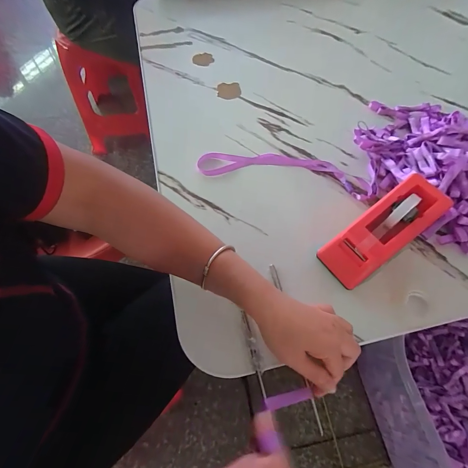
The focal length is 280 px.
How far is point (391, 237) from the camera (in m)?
0.304
